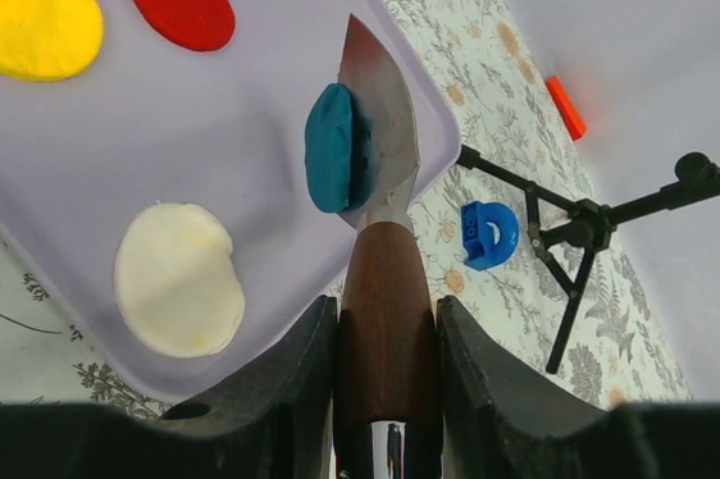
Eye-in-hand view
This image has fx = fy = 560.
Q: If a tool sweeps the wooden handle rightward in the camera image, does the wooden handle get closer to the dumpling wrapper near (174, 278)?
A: no
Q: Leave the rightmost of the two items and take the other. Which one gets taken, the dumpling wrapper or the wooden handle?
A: the dumpling wrapper
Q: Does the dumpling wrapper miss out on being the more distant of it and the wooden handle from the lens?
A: no
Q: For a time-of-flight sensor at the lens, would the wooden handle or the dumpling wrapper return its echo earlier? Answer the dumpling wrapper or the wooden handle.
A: the wooden handle
